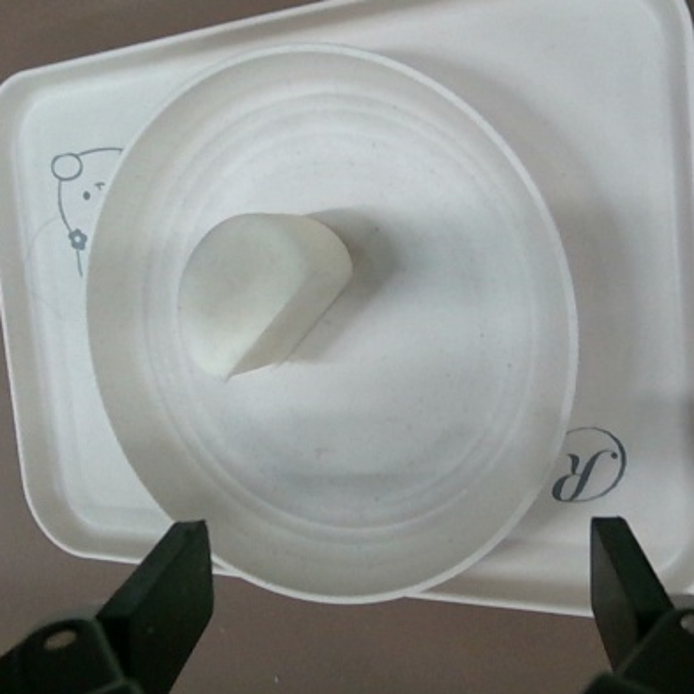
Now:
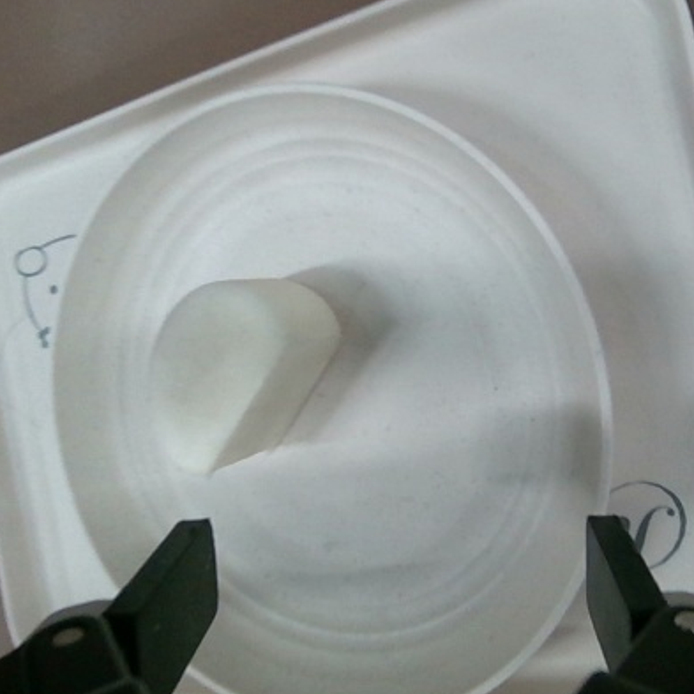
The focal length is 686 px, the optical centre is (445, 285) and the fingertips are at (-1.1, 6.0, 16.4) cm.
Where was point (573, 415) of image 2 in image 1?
[544, 366]
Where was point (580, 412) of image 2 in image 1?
[550, 364]
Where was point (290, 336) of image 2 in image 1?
[310, 269]
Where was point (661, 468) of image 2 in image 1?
[611, 417]
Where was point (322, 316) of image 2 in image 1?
[338, 254]
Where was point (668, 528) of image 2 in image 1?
[610, 469]
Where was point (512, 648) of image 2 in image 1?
[468, 550]
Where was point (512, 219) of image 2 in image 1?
[515, 192]
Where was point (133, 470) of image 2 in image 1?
[150, 367]
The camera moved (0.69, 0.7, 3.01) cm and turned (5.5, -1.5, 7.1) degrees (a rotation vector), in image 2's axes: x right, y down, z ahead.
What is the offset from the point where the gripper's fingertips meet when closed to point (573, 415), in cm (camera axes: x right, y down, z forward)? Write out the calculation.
Match in image 1: (544, 366)
Lens distortion: small
Without the rotation = (544, 366) rotated by (-5.5, 1.5, -7.1) degrees = (578, 420)
Parallax in x = 578 - 573 = 5 px, too small to triangulate
Estimated depth ≈ 20.0 cm
Right of the camera = (x - centre x) × depth / focal length = (573 - 445) × 20.0 / 686 = 3.7 cm
Down from the camera = (y - centre y) × depth / focal length = (415 - 285) × 20.0 / 686 = 3.8 cm
From the fingertips = (right, down, depth) - fingertips = (3.7, 3.8, 20.0) - (-1.1, 6.0, 16.4) = (4.8, -2.2, 3.6) cm
If I closed now, would that point be between the fingertips? no
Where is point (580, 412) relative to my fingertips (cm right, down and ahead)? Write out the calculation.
Match in image 1: (550, 364)
Lens distortion: small
Without the rotation = (550, 364) rotated by (-5.5, 1.5, -7.1) degrees = (583, 417)
Parallax in y = 417 - 412 = 5 px, too small to triangulate
Estimated depth ≈ 19.8 cm
Right of the camera = (x - centre x) × depth / focal length = (580 - 445) × 19.8 / 686 = 3.9 cm
Down from the camera = (y - centre y) × depth / focal length = (412 - 285) × 19.8 / 686 = 3.7 cm
From the fingertips = (right, down, depth) - fingertips = (3.9, 3.7, 19.8) - (-1.1, 6.0, 16.4) = (5.0, -2.3, 3.4) cm
If I closed now, would that point be between the fingertips? no
